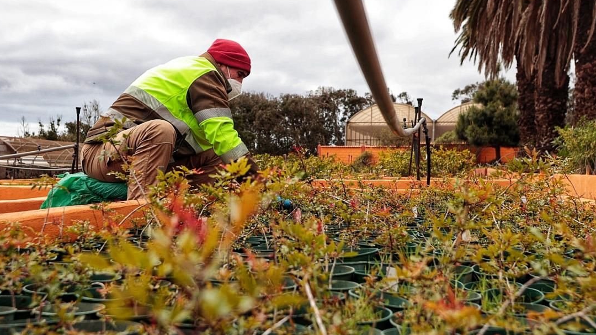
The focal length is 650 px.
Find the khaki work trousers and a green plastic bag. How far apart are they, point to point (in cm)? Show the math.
Khaki work trousers: at (144, 157), depth ≈ 287.4 cm
Green plastic bag: at (83, 191), depth ≈ 313.4 cm
Difference in the image plane ≈ 37.1 cm
Depth difference = 313.4 - 287.4 = 26.0 cm
Total distance = sqrt(difference in the image plane^2 + depth difference^2) = sqrt(37.1^2 + 26.0^2) = 45.3 cm
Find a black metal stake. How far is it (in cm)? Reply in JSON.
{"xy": [419, 142], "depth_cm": 435.9}
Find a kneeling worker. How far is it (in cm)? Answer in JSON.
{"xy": [173, 121], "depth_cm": 305.6}
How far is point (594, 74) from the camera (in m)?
6.361
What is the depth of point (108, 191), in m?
3.174
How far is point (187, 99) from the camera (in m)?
3.022
